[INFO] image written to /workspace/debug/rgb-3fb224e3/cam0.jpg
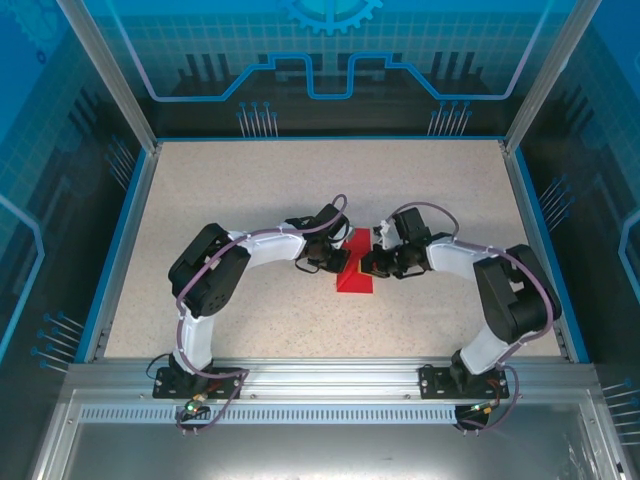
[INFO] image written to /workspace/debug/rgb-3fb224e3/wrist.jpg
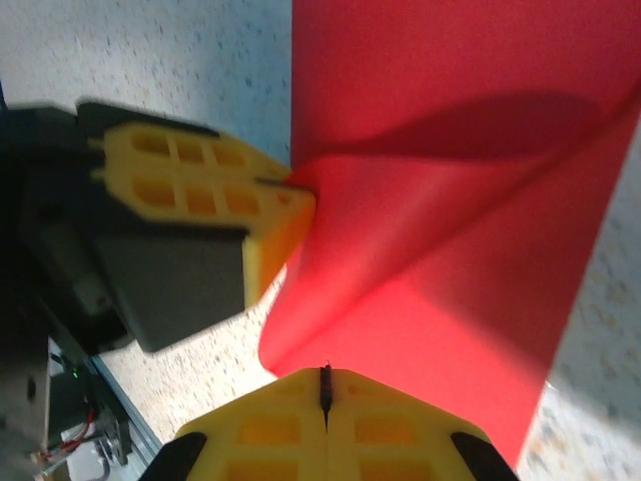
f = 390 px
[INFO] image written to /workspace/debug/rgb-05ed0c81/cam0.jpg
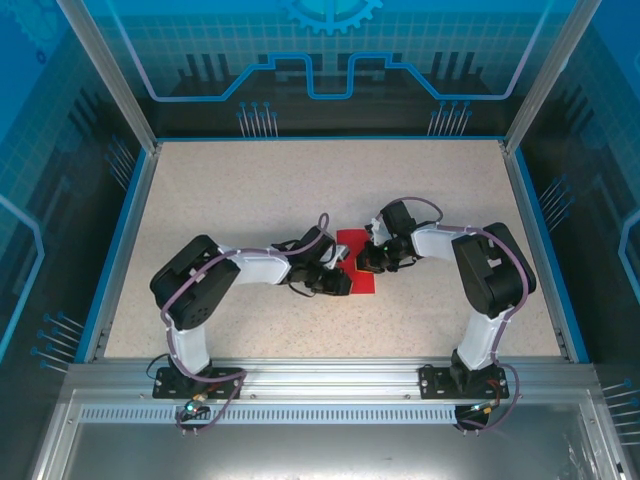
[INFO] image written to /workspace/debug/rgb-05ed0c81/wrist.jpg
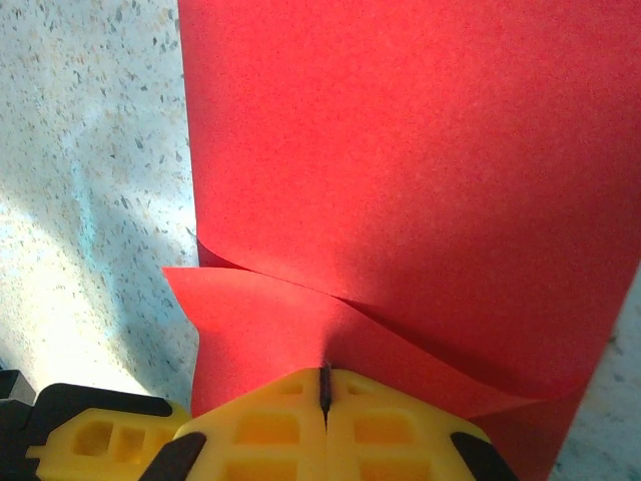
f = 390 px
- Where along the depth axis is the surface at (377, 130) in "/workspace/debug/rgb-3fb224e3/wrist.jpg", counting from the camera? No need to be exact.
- 11 cm
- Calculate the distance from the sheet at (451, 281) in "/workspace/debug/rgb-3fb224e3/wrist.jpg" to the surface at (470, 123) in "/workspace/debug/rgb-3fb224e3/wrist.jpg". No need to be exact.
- 4 cm
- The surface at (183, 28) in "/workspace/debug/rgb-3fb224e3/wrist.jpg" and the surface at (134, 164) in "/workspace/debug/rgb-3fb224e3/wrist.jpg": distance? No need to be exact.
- 11 cm
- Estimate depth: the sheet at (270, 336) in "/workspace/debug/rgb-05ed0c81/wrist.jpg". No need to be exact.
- 10 cm
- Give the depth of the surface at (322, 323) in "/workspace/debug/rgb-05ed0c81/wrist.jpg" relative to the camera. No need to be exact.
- 9 cm
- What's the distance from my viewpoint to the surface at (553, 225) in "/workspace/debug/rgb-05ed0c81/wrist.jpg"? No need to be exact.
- 6 cm
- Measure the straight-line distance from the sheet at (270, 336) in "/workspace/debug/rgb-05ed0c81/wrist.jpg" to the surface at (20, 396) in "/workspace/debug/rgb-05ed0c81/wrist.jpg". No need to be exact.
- 11 cm
